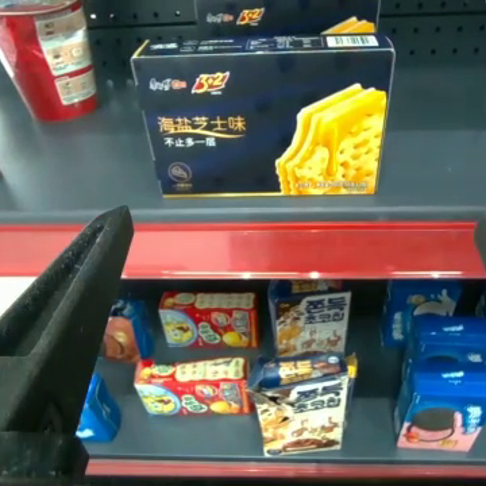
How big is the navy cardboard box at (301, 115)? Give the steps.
Actual size: about 16.1 cm
Endpoints: (144, 117), (386, 114)
Size in pixels = sqrt((386 - 144)^2 + (117 - 114)^2) = 242 px
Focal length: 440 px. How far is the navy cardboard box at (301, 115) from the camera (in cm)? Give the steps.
Depth = focal length * actual size / size in pixels = 440 * 16.1 / 242 = 29.3 cm
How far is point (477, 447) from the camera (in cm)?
59.5
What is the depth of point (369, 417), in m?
0.62
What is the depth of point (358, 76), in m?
0.27
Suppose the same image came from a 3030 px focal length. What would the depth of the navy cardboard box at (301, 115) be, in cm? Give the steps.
Depth = focal length * actual size / size in pixels = 3030 * 16.1 / 242 = 201.6 cm
